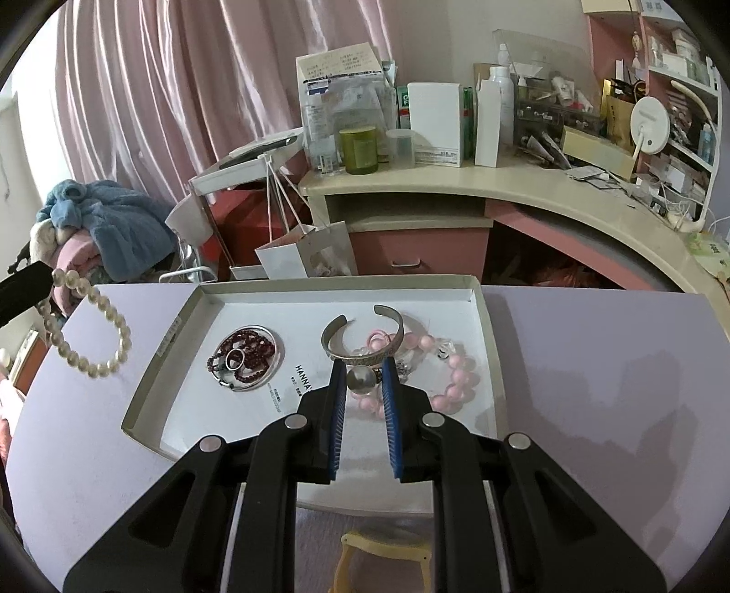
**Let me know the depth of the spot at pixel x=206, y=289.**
28.7 centimeters

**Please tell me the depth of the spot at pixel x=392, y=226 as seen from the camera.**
58.0 centimeters

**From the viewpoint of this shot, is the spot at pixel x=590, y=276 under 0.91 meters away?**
Yes

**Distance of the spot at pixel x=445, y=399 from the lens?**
17.8 centimeters

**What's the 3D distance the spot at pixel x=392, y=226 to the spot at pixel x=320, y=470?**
55.7 centimeters

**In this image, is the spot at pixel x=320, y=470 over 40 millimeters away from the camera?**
Yes

